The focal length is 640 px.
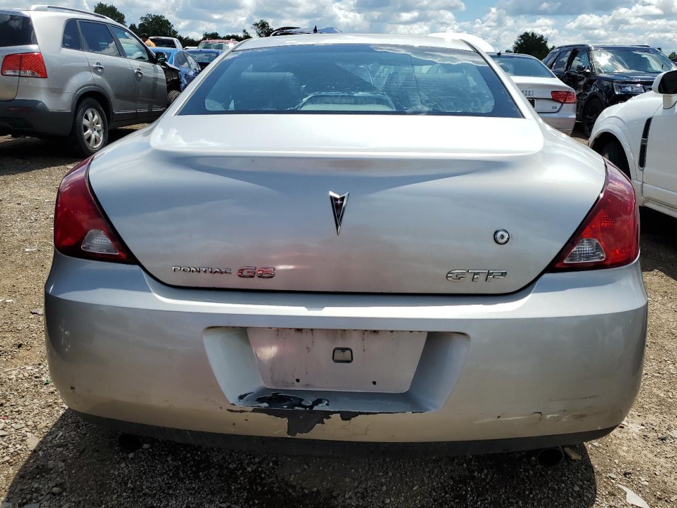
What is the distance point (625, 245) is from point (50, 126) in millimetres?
6925

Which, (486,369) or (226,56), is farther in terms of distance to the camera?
(226,56)

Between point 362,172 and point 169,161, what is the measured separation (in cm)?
56

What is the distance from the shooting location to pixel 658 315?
12.2ft

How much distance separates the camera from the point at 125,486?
2168 mm

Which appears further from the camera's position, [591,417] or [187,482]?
[187,482]

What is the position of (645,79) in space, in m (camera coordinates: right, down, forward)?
(4.81, -2.72, 9.95)

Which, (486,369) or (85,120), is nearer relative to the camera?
(486,369)

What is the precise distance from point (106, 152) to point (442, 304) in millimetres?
1214

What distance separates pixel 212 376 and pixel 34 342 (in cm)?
192

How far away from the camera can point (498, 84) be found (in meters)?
2.50

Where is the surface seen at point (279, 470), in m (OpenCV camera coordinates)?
(-0.21, 0.78, 2.28)

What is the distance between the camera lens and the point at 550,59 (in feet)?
42.9

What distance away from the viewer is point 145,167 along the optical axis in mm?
1828

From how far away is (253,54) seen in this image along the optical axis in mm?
2831

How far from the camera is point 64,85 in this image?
7.33 m

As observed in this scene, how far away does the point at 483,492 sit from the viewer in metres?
2.17

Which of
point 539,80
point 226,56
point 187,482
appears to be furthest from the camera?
point 539,80

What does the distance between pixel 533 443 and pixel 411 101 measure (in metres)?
1.27

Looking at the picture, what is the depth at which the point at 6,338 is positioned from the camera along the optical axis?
3242 millimetres

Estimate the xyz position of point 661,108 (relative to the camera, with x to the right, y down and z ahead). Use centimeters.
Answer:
(245, -110, 482)

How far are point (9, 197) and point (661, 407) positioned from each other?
5.65m

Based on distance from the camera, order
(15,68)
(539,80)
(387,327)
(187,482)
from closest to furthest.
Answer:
(387,327), (187,482), (15,68), (539,80)
